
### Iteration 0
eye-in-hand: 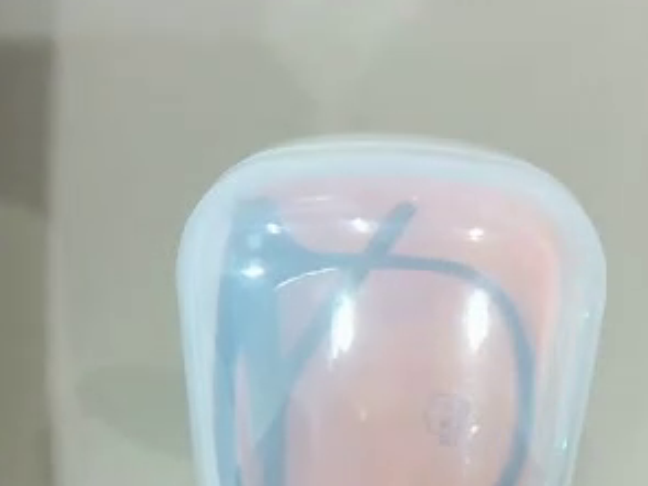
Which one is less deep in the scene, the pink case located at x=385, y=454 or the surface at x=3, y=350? The pink case located at x=385, y=454
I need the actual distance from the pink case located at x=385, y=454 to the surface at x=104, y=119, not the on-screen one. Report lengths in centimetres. About 15.9 centimeters
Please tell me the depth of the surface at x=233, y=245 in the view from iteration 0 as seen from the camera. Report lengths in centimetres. About 11.4 centimeters

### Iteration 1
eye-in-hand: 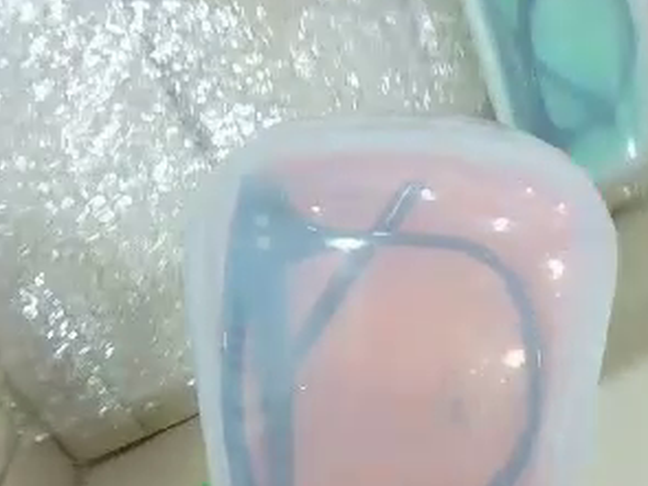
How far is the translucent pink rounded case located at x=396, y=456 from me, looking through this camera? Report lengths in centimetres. About 11.2 centimeters
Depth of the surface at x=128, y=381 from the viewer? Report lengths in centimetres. About 31.9 centimeters
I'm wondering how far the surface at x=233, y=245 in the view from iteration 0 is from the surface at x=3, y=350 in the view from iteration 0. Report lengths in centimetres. About 17.4 centimeters
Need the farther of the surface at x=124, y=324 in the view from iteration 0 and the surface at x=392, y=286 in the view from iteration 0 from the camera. The surface at x=124, y=324 in the view from iteration 0
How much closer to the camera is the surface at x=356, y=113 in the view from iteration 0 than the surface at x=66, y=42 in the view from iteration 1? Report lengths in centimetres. 3.9 centimeters
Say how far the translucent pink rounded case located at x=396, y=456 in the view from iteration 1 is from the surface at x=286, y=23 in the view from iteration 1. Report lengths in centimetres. About 19.3 centimeters
